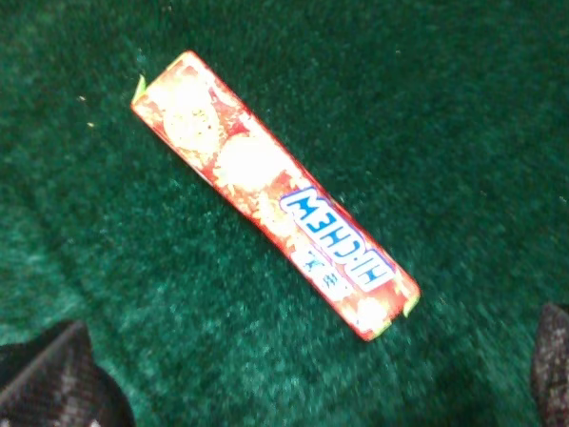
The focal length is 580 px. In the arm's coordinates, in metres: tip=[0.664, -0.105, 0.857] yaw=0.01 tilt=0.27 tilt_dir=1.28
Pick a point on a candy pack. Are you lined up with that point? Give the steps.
Candy pack: at (277, 193)
Going straight down, the gripper lands at: (282, 245)
Offset right in the image ~ -0.003 m
Offset up in the image ~ 0.019 m
Image right, in the arm's axes = (cos(yaw), sin(yaw)) = (cos(0.01), sin(0.01)) = (1.000, 0.010)
Image up, in the arm's axes = (-sin(yaw), cos(yaw)) = (-0.010, 1.000)
Move = offset right * image right + offset up * image up = -0.003 * (1.000, 0.010) + 0.019 * (-0.010, 1.000) = (-0.003, 0.019) m
Target = tip + move = (0.664, -0.105) + (-0.003, 0.019) = (0.661, -0.086) m
Distance to move = sqrt((-0.003)**2 + 0.019**2) = 0.019 m
Lined up (within 0.02 m)? 0.019 < 0.02, so yes
